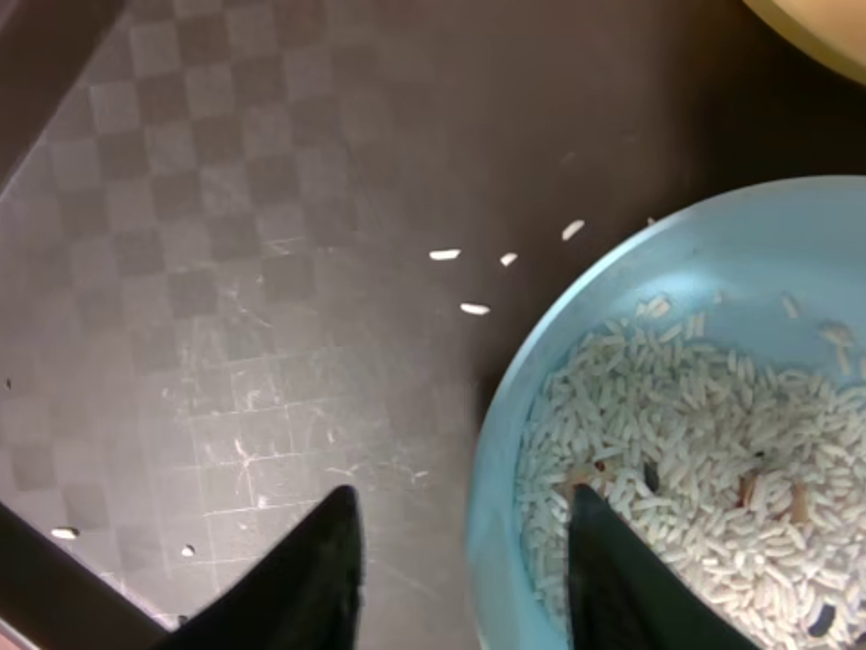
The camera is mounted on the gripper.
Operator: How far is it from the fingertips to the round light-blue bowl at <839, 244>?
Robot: ~0.088 meters
